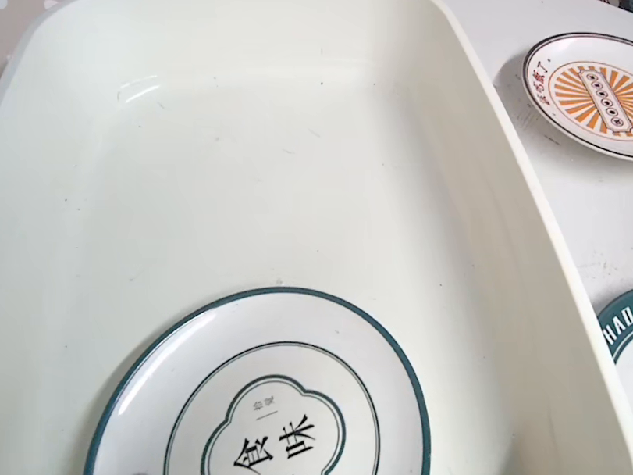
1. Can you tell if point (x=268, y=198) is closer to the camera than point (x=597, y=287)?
nope
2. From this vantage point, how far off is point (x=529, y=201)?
About 307 mm.
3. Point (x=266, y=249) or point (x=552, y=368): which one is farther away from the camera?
Point (x=266, y=249).
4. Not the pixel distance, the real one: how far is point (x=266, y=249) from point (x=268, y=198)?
About 46 mm apart.
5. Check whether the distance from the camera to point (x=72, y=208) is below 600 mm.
yep
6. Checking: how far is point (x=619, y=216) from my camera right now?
400 mm from the camera.
